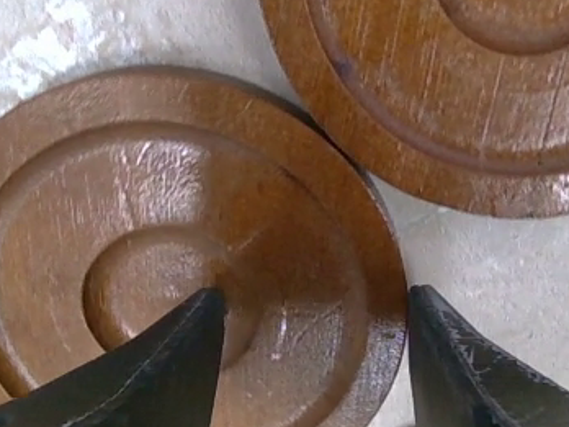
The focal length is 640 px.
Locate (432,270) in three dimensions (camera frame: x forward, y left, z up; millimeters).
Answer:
(150, -36, -14)

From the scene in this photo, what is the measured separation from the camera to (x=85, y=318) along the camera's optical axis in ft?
0.504

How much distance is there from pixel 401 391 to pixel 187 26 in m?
0.103

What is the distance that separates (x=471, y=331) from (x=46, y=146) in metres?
0.096

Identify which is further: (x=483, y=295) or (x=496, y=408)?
(x=483, y=295)

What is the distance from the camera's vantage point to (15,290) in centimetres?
15.3

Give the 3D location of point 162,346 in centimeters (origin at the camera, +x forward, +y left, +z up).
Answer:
(10.7, 2.0, -2.2)

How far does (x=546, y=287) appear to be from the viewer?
0.148 meters

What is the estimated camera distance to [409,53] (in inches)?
4.93

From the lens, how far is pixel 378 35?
0.409ft

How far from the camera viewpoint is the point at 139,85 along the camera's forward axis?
13.3 centimetres

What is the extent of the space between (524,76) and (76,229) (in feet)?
0.336

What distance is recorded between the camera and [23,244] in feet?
0.491

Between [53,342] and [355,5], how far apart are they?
10.4 centimetres

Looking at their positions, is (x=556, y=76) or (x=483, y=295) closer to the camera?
(x=556, y=76)

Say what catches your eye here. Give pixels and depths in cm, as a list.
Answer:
- brown coaster (129,221): 14.4 cm

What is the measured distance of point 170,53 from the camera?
0.139 meters

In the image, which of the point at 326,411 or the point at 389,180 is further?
the point at 326,411
